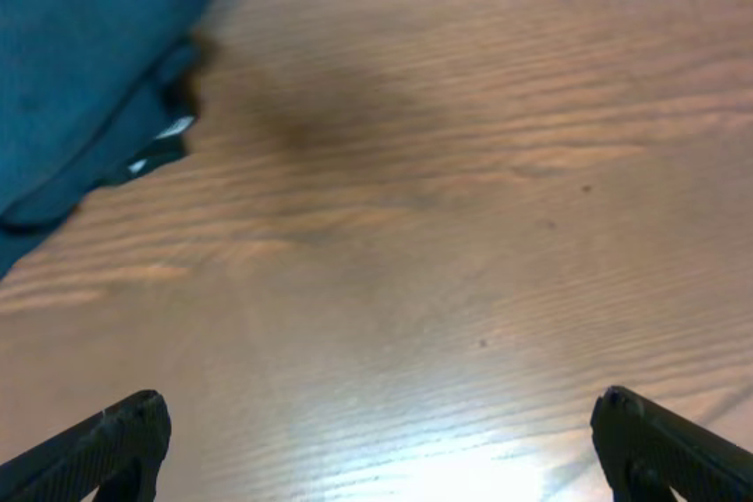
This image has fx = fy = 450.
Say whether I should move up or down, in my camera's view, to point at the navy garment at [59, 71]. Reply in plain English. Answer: For the jaws to point directly at the navy garment, the camera frame direction is up.
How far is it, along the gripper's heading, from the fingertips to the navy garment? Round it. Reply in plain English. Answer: To be level with the navy garment, the gripper must still advance 0.18 metres.
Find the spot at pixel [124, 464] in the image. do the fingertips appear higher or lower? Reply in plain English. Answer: The fingertips are higher in the image.
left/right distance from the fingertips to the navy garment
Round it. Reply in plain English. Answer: Measured sideways from the fingers, the position of the navy garment is 0.17 metres left.
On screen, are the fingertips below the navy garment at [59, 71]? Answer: Yes.
